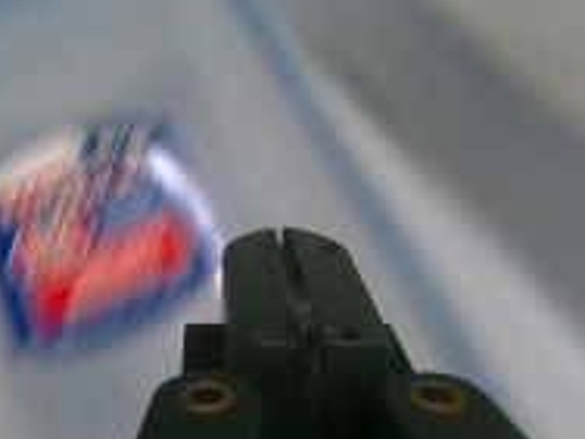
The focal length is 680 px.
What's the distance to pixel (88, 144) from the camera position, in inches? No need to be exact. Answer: Estimated at 10 in.
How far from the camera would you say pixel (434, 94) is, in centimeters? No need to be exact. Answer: 26 cm from the camera.
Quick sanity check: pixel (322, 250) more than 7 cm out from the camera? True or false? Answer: true
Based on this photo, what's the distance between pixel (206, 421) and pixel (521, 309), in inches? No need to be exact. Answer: About 7 in.
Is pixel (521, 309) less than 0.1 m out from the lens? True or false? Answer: false
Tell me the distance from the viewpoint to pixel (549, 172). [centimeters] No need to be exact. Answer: It's roughly 24 cm from the lens.
